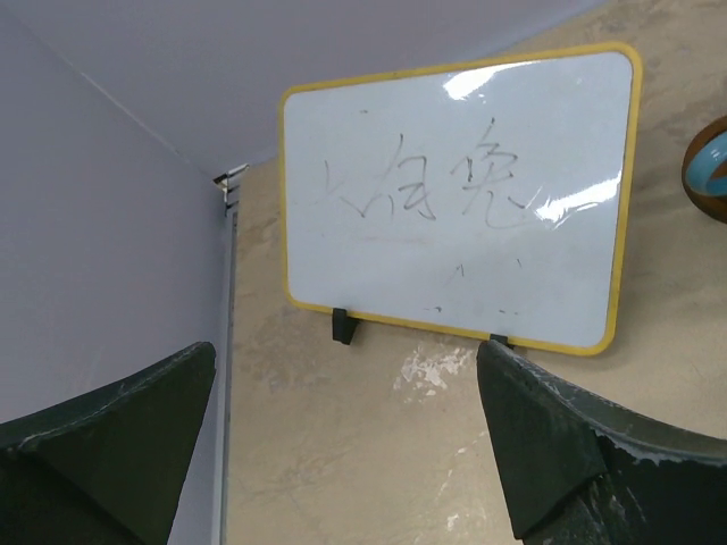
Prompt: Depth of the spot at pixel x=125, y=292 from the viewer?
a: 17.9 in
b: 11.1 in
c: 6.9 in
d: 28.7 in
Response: a: 17.9 in

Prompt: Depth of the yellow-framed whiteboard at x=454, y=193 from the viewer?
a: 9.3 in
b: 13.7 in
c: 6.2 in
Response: b: 13.7 in

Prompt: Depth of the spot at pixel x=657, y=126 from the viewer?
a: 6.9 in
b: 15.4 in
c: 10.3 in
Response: b: 15.4 in

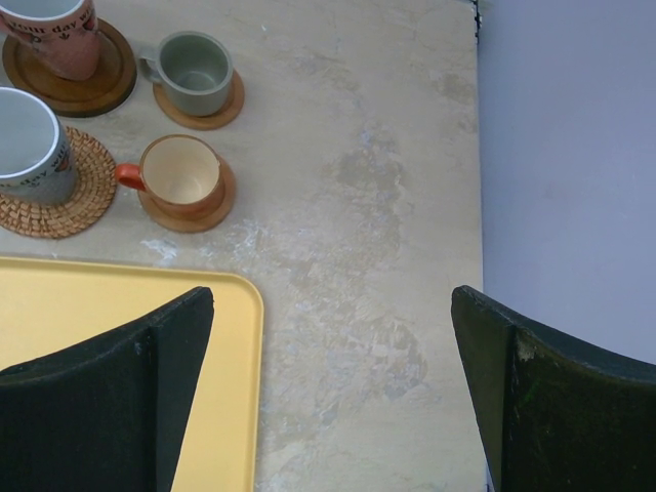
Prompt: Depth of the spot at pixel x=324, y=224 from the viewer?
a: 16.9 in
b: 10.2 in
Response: a: 16.9 in

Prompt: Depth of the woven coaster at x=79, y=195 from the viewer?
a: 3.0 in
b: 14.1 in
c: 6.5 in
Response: b: 14.1 in

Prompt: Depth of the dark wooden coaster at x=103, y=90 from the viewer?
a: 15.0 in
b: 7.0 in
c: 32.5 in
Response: a: 15.0 in

